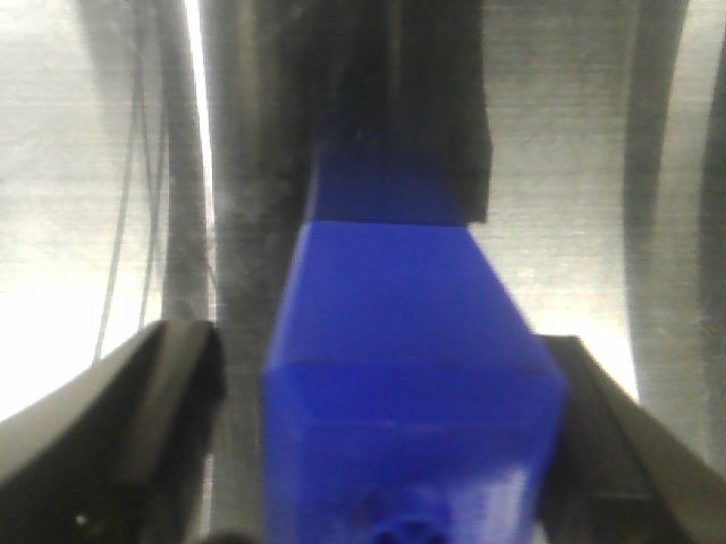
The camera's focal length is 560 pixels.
> For the surface at x=171, y=481 and the surface at x=450, y=273, which is farther from the camera? Tell me briefly.
The surface at x=450, y=273, it's more distant.
> camera to the surface at x=216, y=278 distance pls
A rough figure will do. Tell me briefly.
It's roughly 14 cm from the lens.
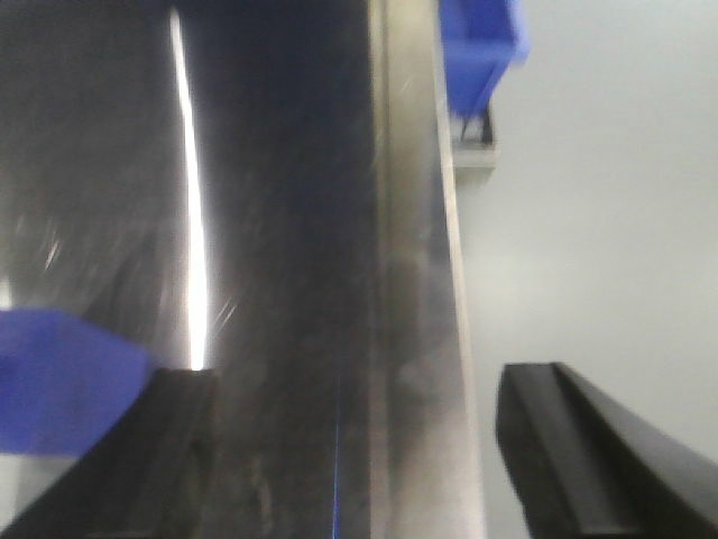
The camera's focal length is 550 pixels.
> For the surface at x=601, y=493 and the surface at x=647, y=300, which is farther from the camera? Tell me briefly.
The surface at x=647, y=300, it's more distant.
> camera to the surface at x=195, y=343 distance pls
A rough figure will do. Tell me briefly.
It's roughly 27 cm from the lens.
